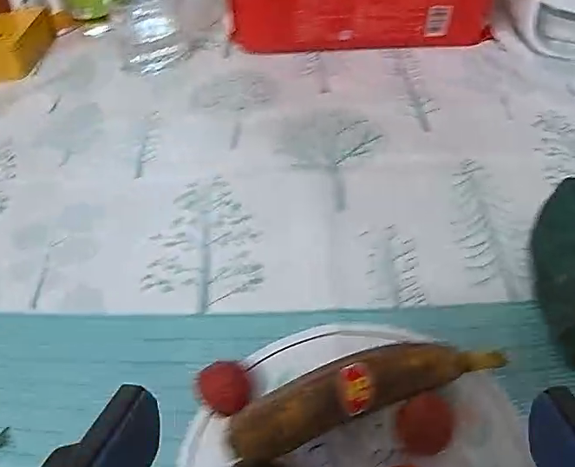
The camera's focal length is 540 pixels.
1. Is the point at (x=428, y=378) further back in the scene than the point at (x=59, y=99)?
no
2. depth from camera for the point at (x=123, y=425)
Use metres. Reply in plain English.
About 0.098 m.
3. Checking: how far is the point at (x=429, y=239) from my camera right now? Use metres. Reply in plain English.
Close to 0.376 m.
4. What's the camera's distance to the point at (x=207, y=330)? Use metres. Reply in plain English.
I'd estimate 0.334 m.
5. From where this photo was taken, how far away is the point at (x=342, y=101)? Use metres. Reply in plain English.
Depth: 0.488 m.
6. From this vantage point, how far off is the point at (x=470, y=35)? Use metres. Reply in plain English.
Roughly 0.544 m.
